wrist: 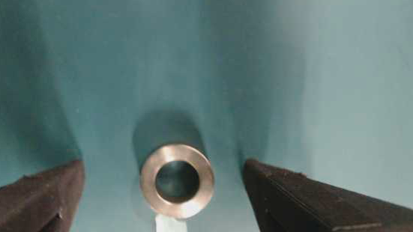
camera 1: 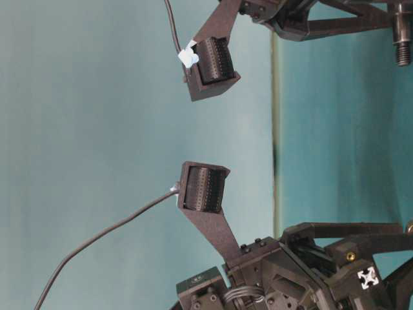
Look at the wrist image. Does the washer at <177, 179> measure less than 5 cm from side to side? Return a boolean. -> True
